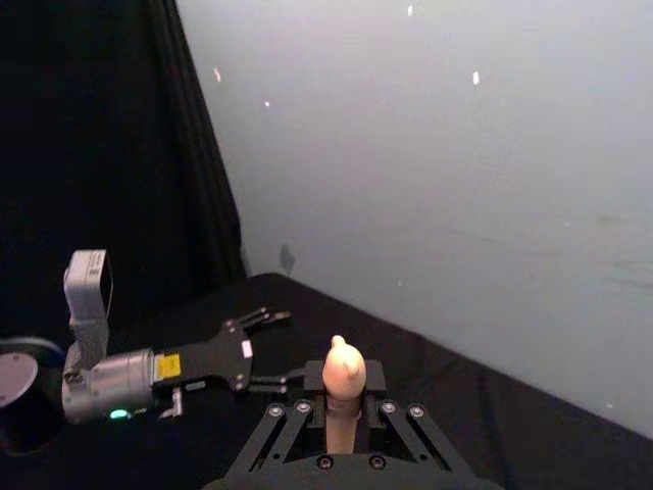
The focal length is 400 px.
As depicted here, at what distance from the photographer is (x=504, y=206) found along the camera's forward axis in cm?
44.3

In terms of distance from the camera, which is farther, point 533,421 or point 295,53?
point 295,53

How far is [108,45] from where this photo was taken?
2.755 feet

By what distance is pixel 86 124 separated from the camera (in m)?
0.844

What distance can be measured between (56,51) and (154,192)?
13.04 inches

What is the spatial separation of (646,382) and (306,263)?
22.50 inches

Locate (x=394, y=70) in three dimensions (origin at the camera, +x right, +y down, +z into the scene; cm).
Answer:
(8.8, -21.7, 49.9)

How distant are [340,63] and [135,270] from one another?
0.692 meters

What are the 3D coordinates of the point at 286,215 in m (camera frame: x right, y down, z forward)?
(-0.078, -0.061, 0.830)

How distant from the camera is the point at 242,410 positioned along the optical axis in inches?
20.46

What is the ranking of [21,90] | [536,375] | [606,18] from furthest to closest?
[21,90]
[536,375]
[606,18]

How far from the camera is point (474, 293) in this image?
0.515m

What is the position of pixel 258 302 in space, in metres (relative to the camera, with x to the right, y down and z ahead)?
(-0.132, 0.116, 0.811)

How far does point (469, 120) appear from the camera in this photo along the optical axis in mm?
442

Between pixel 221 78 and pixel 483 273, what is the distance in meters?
0.669

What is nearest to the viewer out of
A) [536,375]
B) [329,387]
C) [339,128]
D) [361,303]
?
[329,387]

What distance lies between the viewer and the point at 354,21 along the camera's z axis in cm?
52.2

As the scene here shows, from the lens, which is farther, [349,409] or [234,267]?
[234,267]

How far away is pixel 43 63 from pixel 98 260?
714 millimetres

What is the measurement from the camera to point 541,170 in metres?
0.399

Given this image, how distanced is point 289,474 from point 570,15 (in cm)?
40.9

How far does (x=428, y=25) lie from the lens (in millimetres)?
442

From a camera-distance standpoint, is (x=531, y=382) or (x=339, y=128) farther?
(x=339, y=128)
